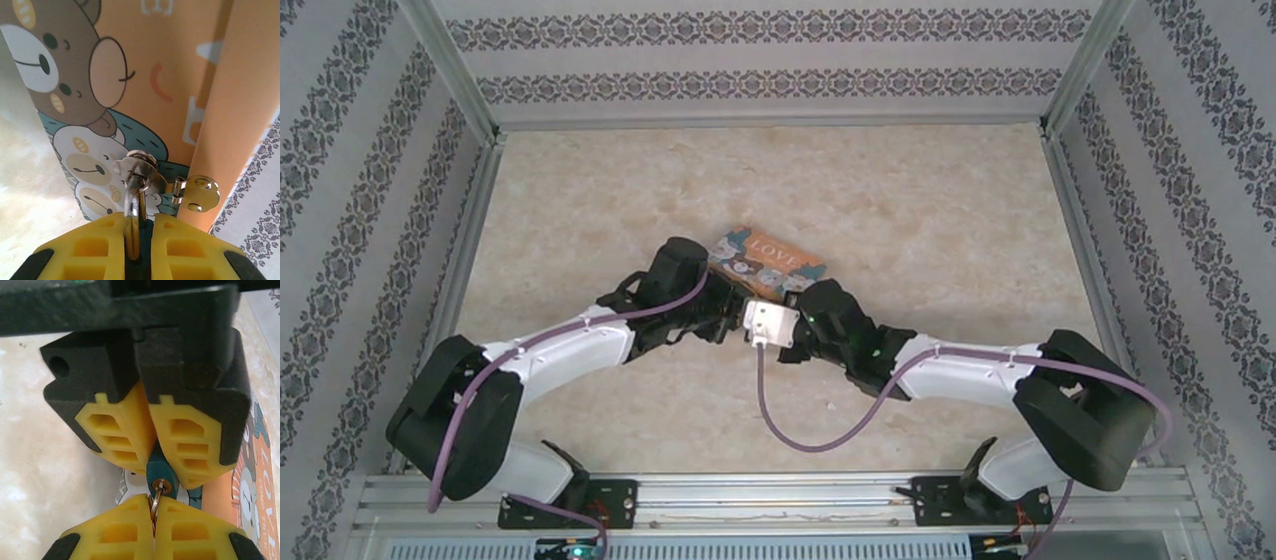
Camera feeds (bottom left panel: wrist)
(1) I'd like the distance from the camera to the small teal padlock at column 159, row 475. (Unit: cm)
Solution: 8.8 cm.
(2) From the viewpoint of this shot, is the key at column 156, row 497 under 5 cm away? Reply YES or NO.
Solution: NO.
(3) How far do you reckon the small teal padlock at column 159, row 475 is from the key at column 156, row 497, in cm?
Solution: 0.8 cm.
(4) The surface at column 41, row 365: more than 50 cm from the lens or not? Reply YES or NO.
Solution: NO.
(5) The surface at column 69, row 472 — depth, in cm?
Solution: 18.2 cm.
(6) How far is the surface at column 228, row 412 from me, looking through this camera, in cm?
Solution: 5.5 cm.
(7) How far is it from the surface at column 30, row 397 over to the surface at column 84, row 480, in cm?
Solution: 7.9 cm.
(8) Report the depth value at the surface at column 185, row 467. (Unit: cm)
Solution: 8.5 cm.
